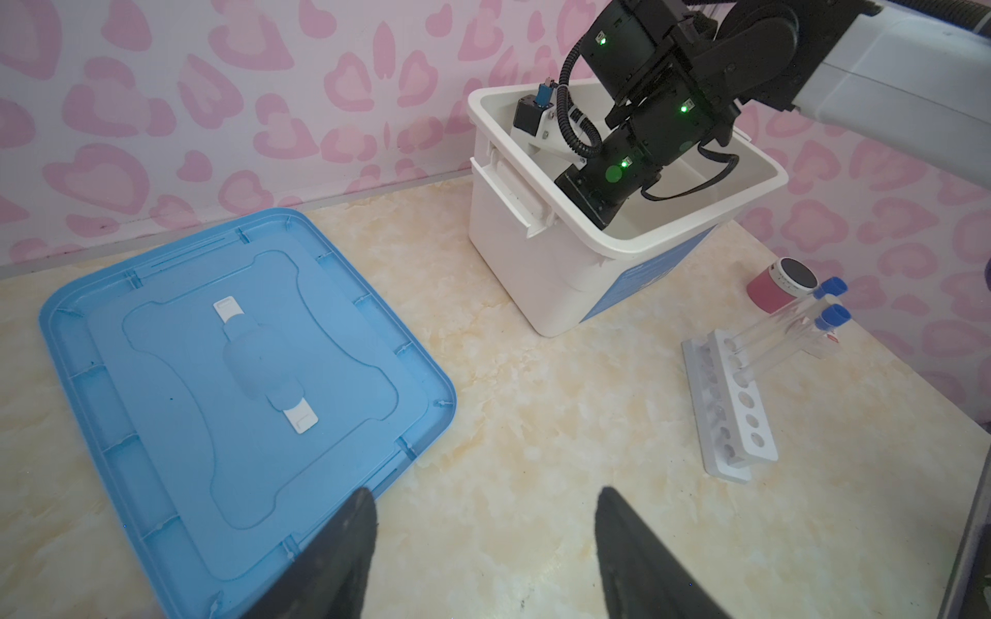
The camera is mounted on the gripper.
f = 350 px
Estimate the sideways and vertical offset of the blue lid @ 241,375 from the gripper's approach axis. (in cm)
22.0 centimetres to the left / 10.8 centimetres down.
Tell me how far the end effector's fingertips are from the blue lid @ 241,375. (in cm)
Roughly 31.8 centimetres.
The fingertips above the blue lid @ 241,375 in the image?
No.
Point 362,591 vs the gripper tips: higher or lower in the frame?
Lower.
